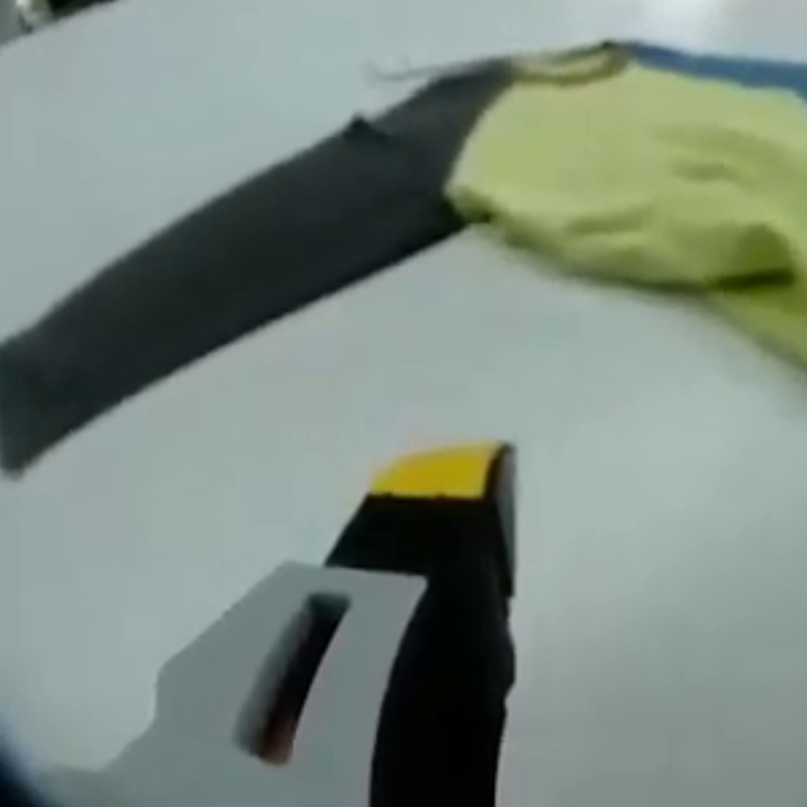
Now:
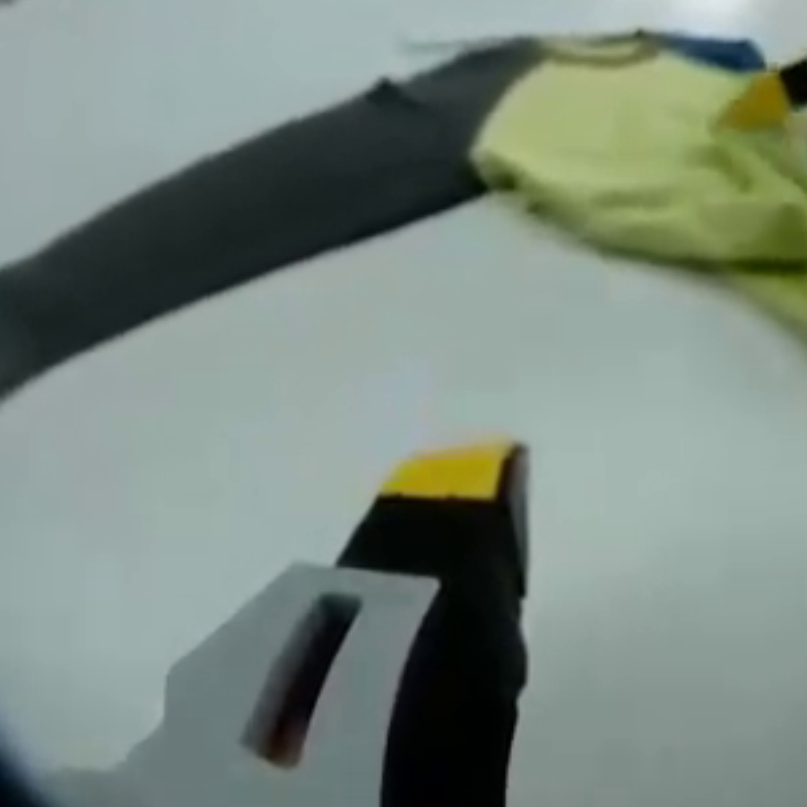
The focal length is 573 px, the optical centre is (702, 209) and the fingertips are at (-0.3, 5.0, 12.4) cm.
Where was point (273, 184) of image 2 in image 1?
[257, 233]
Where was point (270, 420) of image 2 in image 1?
[274, 471]
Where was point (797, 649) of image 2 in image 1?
[799, 658]
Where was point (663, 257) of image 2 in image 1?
[642, 282]
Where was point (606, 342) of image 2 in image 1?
[592, 371]
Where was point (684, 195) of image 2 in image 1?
[659, 217]
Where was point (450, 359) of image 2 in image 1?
[442, 397]
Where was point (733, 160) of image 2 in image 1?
[707, 175]
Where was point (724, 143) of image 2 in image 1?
[699, 158]
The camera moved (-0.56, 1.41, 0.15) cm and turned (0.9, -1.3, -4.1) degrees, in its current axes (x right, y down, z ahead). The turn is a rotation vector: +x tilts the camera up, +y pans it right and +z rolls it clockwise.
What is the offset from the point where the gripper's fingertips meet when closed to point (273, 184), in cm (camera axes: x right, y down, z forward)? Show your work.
In image 1: (257, 233)
Lens distortion: too large to triangulate
Depth by eye ≈ 24.4 cm
Right of the camera ≈ -23.1 cm
Down from the camera ≈ -1.4 cm
Offset = (right, down, depth) − fingertips = (-23.1, -1.4, 24.4) − (-0.3, 5.0, 12.4) = (-22.8, -6.4, 12.0) cm
Between the fingers? no
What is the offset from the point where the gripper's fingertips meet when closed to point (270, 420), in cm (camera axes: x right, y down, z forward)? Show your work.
In image 1: (274, 471)
Lens distortion: too large to triangulate
Depth by eye ≈ 15.2 cm
Right of the camera ≈ -15.6 cm
Down from the camera ≈ 7.6 cm
Offset = (right, down, depth) − fingertips = (-15.6, 7.6, 15.2) − (-0.3, 5.0, 12.4) = (-15.3, 2.6, 2.8) cm
Between the fingers? no
